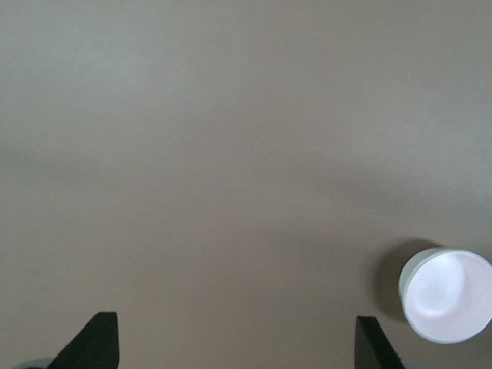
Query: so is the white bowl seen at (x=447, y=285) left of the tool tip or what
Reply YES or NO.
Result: NO
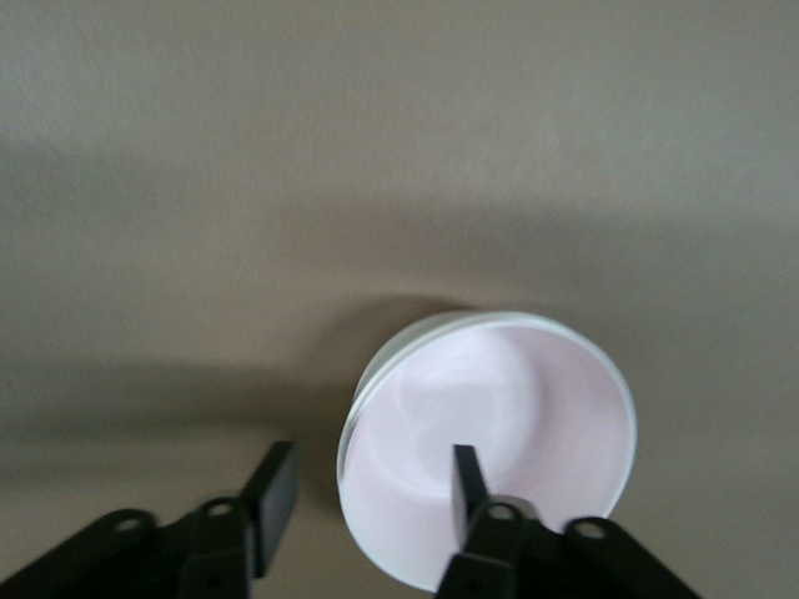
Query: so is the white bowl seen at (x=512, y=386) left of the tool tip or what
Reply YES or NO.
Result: NO
